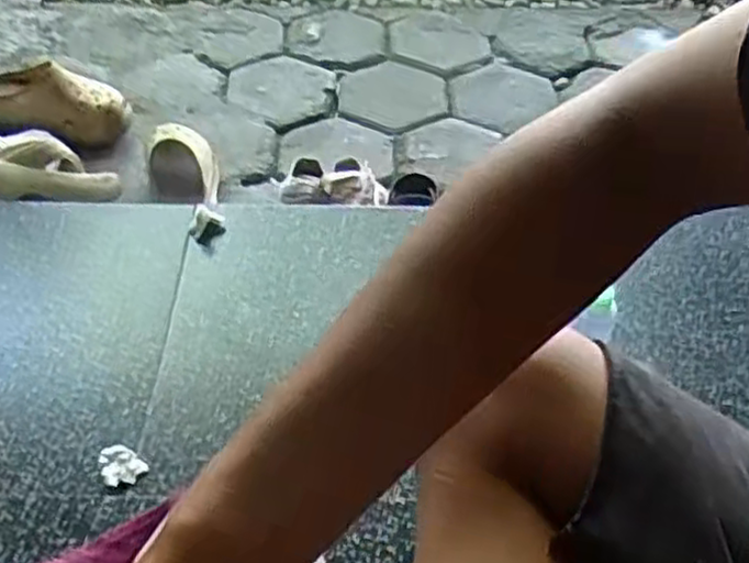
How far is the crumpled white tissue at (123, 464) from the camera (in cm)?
79.2
